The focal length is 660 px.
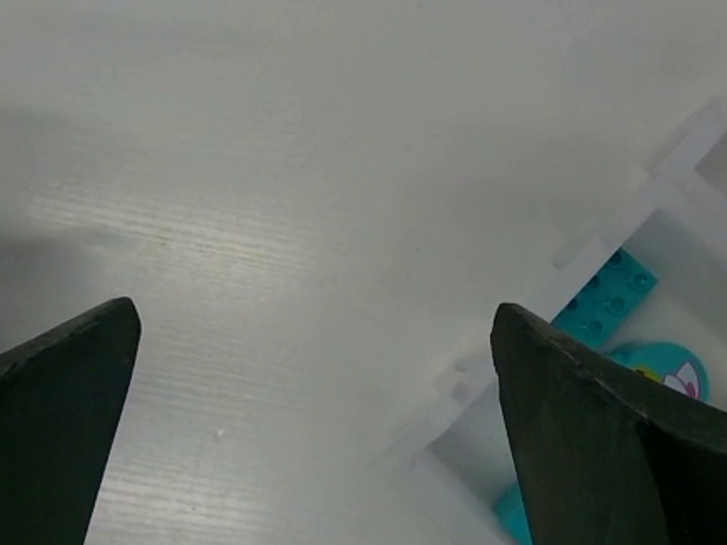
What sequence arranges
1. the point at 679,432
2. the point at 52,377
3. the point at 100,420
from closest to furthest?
the point at 679,432 → the point at 52,377 → the point at 100,420

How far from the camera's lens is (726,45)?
1.156 feet

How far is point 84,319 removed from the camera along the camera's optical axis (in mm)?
129

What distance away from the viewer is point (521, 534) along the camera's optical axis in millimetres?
307

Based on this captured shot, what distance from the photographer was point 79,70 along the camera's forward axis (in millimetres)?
373

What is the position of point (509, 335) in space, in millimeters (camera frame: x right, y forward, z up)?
(30, 136, -13)

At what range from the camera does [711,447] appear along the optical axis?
7.2cm

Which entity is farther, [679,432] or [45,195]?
[45,195]

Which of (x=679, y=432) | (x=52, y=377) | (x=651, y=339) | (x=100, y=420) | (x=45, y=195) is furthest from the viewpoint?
(x=45, y=195)

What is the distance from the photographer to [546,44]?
1.177ft

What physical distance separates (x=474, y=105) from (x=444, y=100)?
0.017 m

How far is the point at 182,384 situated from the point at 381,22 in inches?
9.04

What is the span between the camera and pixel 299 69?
0.366 metres

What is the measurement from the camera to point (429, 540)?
1.115ft

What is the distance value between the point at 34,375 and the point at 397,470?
0.266 metres

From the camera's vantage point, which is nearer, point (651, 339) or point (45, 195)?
point (651, 339)

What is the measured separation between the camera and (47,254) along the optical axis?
364 millimetres

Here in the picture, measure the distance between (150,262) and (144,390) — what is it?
7.0cm

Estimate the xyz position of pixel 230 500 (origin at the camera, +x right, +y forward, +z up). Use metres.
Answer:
(-0.070, 0.347, -0.119)

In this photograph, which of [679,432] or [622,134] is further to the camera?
[622,134]

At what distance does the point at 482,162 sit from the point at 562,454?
0.266 m

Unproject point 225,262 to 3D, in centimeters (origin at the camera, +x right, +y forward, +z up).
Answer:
(-7.6, 35.8, 0.6)
